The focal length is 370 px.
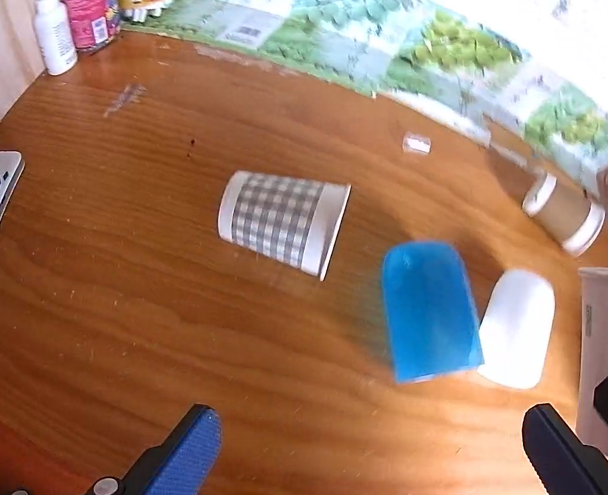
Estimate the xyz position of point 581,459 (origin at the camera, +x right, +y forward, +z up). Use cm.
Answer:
(6.4, 5.6, -4.8)

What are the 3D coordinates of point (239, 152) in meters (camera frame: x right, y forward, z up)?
(-0.062, 0.336, 0.090)

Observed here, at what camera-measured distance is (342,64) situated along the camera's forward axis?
416mm

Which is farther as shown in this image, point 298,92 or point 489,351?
point 298,92

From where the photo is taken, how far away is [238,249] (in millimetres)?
297

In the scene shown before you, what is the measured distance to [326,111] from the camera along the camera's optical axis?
1.237 ft

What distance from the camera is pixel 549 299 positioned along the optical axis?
270 millimetres

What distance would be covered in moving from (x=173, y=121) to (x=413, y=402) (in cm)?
34.4

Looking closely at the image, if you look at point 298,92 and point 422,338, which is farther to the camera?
point 298,92

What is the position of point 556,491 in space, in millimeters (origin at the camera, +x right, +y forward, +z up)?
(63, 62, -62)

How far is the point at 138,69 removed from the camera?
1.203 ft

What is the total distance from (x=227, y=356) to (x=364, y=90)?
1.064 ft

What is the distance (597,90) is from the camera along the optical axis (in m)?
0.34

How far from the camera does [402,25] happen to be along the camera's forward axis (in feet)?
1.32

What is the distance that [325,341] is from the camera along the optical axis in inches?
10.94

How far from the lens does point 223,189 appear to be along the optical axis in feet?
1.04

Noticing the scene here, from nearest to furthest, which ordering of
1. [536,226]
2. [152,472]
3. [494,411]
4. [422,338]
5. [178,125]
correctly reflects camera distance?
1. [152,472]
2. [422,338]
3. [494,411]
4. [178,125]
5. [536,226]

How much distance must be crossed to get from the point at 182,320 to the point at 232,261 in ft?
0.20

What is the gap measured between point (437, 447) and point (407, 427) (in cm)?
3.4

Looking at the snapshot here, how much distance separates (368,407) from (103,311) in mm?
225

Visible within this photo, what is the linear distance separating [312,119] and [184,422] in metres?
0.33

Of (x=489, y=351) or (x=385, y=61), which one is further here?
(x=385, y=61)

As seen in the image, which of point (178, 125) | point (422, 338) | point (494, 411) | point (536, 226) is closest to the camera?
point (422, 338)
